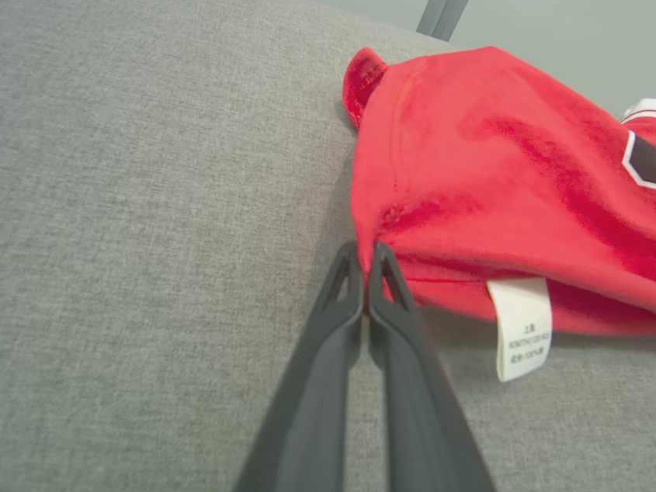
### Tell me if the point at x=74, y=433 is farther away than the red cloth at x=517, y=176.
no

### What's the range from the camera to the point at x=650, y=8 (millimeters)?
Roughly 618 millimeters from the viewpoint.

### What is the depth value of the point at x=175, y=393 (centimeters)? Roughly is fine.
I'd estimate 12 centimeters.

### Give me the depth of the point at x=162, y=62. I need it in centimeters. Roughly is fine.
About 20 centimeters.

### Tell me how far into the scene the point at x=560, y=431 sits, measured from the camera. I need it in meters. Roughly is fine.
The depth is 0.14 meters.

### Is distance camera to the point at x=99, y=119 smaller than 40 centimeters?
yes

